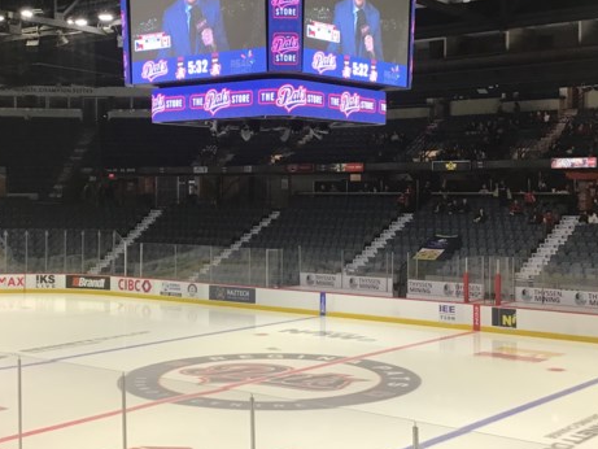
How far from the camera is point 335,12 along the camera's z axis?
547 inches

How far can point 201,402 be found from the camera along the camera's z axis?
8128 millimetres

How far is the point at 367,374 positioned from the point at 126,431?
27.5 feet

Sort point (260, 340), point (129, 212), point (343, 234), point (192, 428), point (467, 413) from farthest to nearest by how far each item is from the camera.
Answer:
1. point (129, 212)
2. point (343, 234)
3. point (260, 340)
4. point (467, 413)
5. point (192, 428)

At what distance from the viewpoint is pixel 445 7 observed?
22114mm

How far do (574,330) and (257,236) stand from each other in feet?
42.6

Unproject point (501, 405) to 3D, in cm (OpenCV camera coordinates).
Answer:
(305, 272, 1338)

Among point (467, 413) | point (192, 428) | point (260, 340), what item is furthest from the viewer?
point (260, 340)

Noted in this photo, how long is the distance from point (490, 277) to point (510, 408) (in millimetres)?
8391

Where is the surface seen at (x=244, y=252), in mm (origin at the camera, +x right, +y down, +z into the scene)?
(-1596, 809, 25877)

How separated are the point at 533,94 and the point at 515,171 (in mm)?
3365

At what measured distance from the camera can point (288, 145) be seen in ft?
116

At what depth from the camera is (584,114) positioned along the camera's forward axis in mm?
29334

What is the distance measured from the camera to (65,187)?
38598 mm

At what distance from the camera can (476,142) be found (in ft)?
98.5

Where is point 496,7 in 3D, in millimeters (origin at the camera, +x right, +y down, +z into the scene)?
(5190, -5719, 22928)

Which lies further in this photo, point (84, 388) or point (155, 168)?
point (155, 168)

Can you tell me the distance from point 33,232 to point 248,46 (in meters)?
17.6

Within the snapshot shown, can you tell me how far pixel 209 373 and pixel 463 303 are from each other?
26.6 ft

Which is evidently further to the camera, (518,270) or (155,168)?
(155,168)

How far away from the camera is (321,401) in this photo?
1330 centimetres

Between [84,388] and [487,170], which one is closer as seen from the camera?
[84,388]

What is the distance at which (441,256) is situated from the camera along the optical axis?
2473 cm
